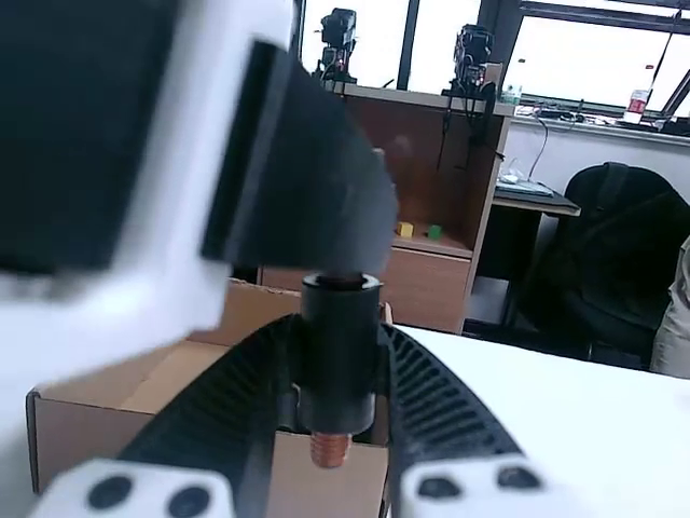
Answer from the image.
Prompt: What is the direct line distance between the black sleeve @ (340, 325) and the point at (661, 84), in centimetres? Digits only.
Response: 192.7

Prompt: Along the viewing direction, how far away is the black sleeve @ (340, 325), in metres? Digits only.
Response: 0.118

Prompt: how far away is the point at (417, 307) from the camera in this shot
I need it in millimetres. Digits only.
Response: 1044

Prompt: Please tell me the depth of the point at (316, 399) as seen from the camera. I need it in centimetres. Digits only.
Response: 12.2

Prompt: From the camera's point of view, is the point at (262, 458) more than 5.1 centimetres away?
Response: Yes.

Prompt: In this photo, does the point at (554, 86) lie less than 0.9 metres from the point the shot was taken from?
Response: No.

